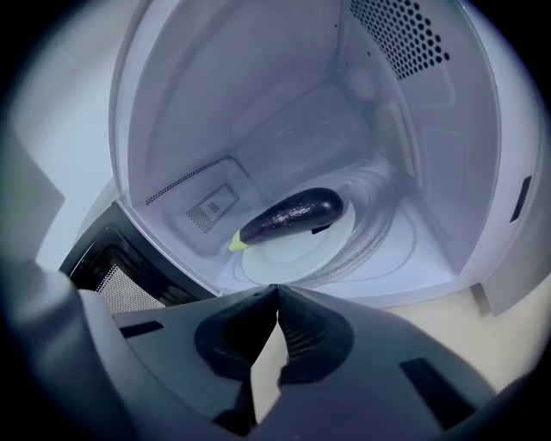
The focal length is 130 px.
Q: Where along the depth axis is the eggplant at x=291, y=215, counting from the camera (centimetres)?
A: ~13.1 cm
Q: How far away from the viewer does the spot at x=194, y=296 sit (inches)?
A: ~6.9 in
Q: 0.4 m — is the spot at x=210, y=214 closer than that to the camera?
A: yes
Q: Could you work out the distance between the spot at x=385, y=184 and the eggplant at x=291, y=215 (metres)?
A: ~0.140 m
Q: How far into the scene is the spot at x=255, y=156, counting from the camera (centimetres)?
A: ~29.7 cm
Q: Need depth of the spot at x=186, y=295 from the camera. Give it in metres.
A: ~0.168 m
